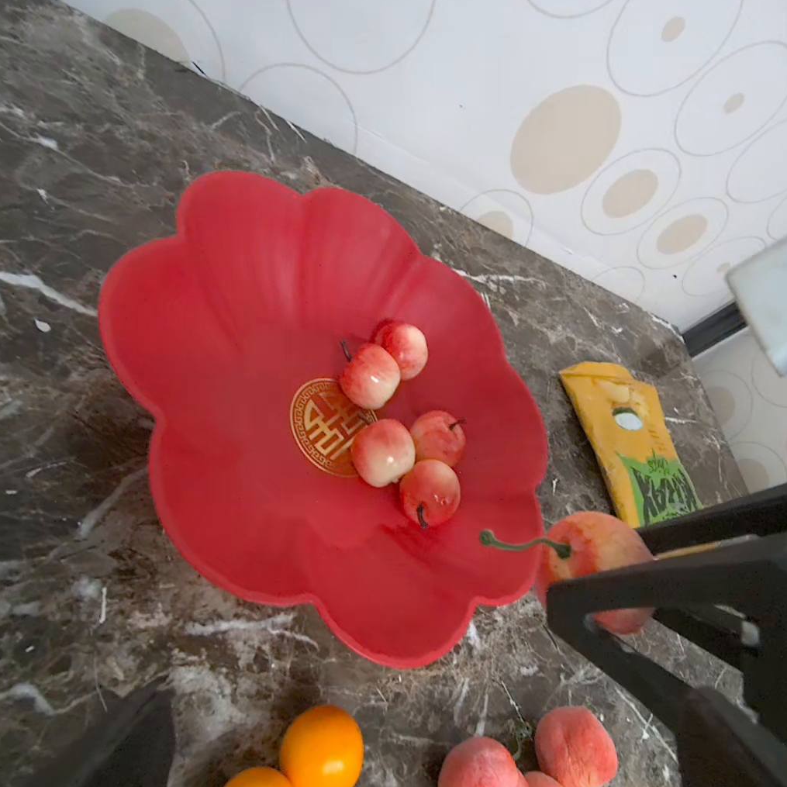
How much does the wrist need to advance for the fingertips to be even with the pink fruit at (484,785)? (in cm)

roughly 7.6 centimeters

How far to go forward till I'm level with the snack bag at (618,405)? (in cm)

roughly 38.9 centimeters

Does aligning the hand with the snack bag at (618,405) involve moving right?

yes

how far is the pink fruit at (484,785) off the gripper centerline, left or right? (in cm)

right by 2.8 centimeters

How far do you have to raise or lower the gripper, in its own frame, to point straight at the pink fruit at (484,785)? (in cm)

down by 15.2 centimeters

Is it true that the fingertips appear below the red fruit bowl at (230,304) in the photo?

yes

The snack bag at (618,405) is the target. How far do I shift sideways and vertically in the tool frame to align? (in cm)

right by 18.8 centimeters, down by 12.3 centimeters

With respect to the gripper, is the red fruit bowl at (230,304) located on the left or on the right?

left

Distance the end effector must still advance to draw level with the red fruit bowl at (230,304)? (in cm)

roughly 21.2 centimeters

